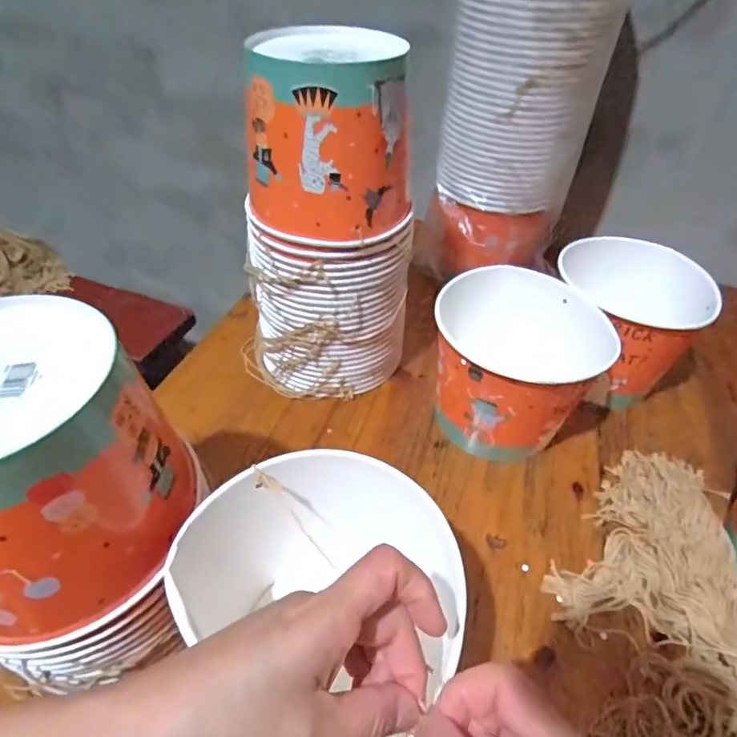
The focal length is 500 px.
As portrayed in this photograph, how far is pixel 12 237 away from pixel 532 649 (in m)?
1.129

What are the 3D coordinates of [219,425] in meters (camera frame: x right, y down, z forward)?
(-0.155, 0.060, 0.522)

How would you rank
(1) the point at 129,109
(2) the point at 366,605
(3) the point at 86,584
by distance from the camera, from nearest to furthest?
(2) the point at 366,605 → (3) the point at 86,584 → (1) the point at 129,109

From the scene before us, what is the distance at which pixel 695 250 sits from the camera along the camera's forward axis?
0.752m

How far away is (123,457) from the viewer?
10.45 inches

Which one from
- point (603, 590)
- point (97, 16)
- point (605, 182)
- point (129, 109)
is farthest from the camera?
point (129, 109)

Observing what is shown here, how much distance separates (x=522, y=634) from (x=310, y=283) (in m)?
0.338

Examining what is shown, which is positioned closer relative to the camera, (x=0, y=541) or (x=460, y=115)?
(x=0, y=541)

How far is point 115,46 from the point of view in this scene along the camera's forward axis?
913mm

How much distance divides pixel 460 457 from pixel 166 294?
99.4cm

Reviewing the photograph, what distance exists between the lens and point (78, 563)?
0.265 meters

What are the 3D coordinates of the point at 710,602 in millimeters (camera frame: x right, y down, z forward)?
(258, 177, 379)

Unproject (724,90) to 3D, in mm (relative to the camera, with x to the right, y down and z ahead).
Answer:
(467, -365, 658)

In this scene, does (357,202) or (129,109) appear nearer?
(357,202)

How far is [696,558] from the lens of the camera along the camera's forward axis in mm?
414

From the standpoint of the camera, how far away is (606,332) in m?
0.450

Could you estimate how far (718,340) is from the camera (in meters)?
0.670

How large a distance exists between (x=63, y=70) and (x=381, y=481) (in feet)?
3.505

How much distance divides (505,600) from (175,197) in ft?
3.540

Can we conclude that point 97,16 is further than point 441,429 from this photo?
Yes

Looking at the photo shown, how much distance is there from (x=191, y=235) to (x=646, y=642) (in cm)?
114.7

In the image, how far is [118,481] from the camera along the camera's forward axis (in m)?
0.266

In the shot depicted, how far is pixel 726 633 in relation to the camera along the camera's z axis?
362 millimetres
